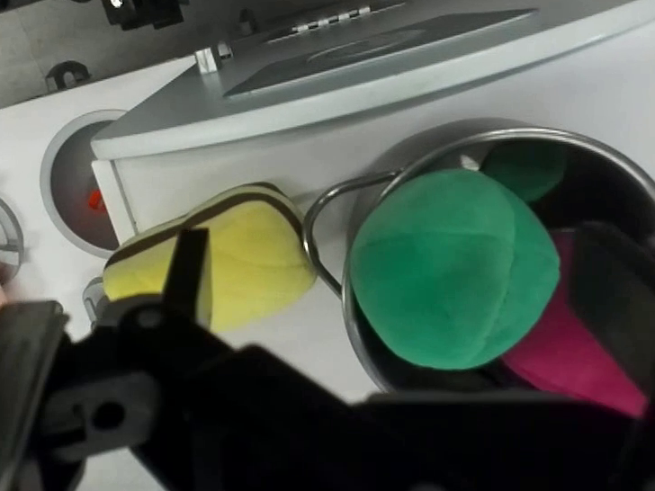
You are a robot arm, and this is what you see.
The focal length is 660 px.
Teleop here, how wide is the green plush toy seen at (453, 268) so I can set the jaws? (in mm) Answer in JSON.
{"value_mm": 61}

Along the viewing direction, how far away is the green plush toy seen at (453, 268)? (in mm) Answer in JSON.
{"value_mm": 193}

Please report the distance between the lens and the silver pot seen at (549, 132). (in mm) Answer in JSON.
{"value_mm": 221}

